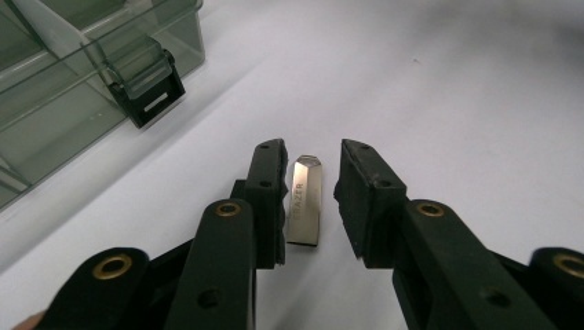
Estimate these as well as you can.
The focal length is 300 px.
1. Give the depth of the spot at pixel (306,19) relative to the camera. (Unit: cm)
18.1cm
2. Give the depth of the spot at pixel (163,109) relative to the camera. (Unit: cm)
13.2cm
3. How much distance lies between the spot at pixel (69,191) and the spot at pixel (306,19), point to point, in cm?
15.3cm
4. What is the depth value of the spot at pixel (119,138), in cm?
13.1cm
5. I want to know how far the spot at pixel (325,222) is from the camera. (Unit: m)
0.121m
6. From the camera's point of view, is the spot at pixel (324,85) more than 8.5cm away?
Yes
